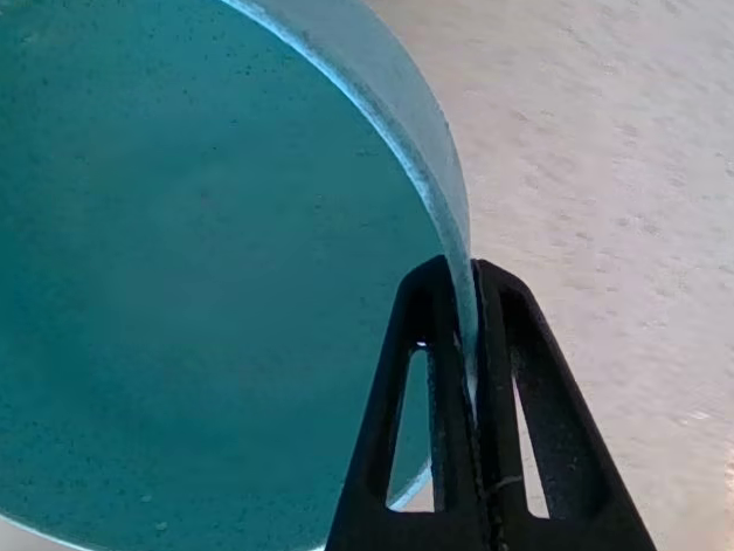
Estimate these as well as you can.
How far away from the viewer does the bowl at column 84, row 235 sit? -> 168 mm.
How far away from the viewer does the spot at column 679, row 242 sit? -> 340 mm.
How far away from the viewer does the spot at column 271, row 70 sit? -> 146 mm.
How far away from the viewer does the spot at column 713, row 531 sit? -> 387 mm.
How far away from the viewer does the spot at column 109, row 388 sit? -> 171 mm.
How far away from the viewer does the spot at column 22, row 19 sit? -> 138 mm.
